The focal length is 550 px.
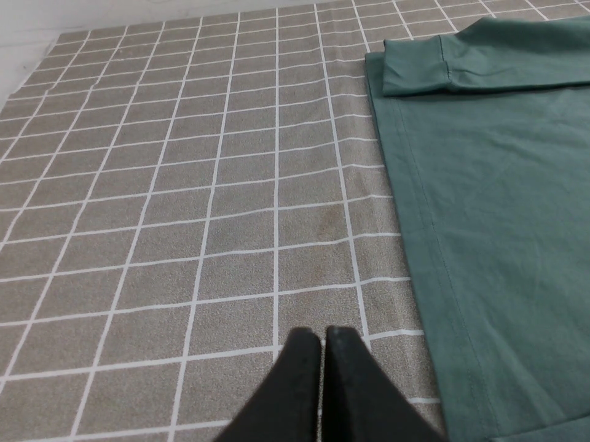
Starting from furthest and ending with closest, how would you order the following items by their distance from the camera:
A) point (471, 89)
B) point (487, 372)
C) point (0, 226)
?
1. point (471, 89)
2. point (0, 226)
3. point (487, 372)

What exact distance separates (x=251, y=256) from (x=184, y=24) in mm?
456

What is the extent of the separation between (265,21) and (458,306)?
495mm

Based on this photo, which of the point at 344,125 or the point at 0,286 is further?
the point at 344,125

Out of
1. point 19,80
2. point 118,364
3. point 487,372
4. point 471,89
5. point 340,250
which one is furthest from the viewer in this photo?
point 19,80

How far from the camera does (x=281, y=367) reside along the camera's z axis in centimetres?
9.5

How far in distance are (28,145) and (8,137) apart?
3.3 centimetres

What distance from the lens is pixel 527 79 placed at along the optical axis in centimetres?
46.9

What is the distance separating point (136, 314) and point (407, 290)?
0.507ft

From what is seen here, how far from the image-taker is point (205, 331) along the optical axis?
30.3 cm

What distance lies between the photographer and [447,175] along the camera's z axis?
1.262 ft

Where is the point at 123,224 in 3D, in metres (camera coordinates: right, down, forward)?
(-0.119, 0.003, 0.390)

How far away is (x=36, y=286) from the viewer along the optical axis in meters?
0.351

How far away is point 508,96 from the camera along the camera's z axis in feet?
1.497

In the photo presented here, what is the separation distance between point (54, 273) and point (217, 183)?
0.127 meters

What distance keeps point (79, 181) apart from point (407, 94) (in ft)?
0.916

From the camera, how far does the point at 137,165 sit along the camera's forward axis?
0.451m

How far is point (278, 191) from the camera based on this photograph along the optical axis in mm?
398

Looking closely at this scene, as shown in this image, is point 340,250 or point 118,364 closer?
point 118,364

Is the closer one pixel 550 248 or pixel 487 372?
pixel 487 372

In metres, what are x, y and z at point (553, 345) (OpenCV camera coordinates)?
(0.125, 0.061, 0.265)

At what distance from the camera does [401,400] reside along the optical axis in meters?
0.085

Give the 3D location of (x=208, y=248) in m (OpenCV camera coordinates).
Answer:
(-0.055, 0.018, 0.358)
